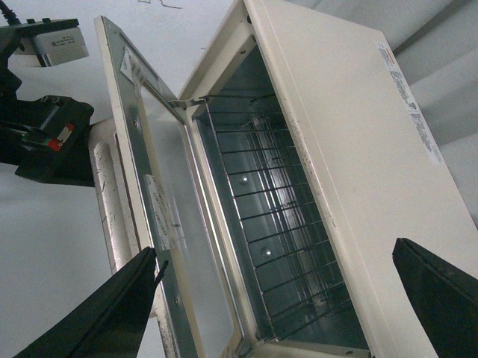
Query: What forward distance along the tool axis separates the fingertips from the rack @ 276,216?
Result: roughly 23.2 cm
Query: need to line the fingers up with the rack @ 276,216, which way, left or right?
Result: right
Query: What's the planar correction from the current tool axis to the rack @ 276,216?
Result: right: 3.9 cm; down: 15.9 cm
